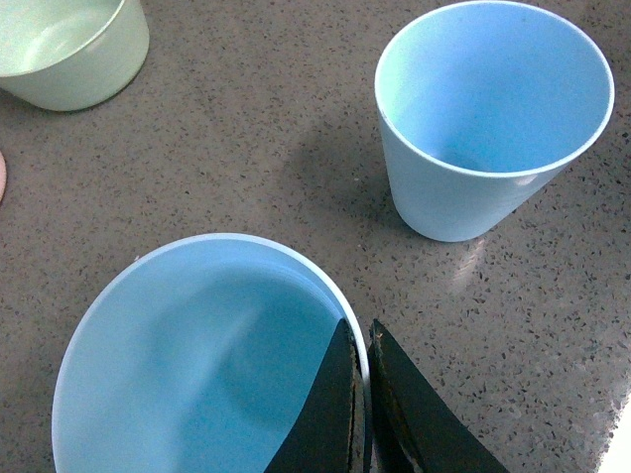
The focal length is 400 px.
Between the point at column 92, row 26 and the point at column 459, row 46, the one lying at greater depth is the point at column 92, row 26.
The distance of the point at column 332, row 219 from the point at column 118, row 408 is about 13.5 cm.
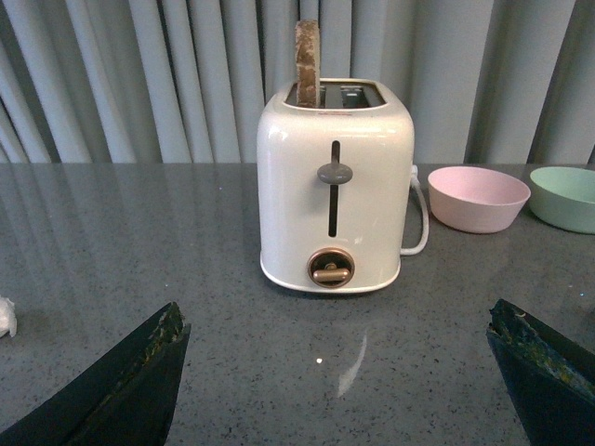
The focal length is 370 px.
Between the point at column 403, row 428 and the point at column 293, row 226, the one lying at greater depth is the point at column 293, row 226.
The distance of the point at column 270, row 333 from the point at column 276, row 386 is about 5.2 cm.
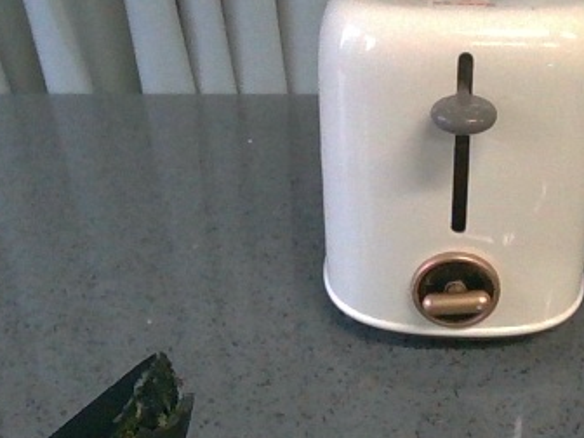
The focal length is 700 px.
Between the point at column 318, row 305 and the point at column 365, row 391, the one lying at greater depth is the point at column 318, row 305.
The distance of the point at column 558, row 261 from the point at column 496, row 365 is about 6.4 cm.
